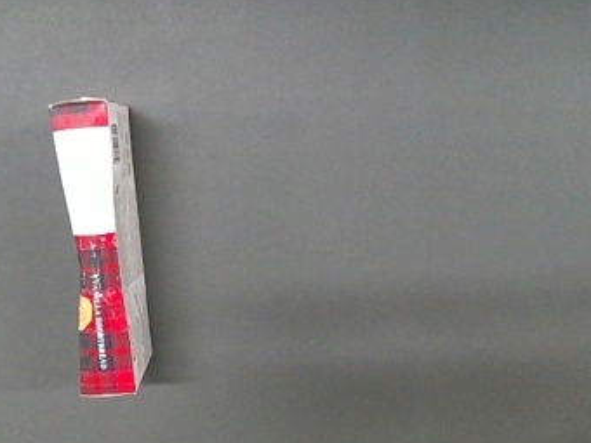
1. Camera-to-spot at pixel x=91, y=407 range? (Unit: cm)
56.0
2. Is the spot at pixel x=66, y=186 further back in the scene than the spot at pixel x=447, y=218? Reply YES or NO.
NO.
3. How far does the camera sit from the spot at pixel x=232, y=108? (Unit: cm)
51.6
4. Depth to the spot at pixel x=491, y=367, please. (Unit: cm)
57.0
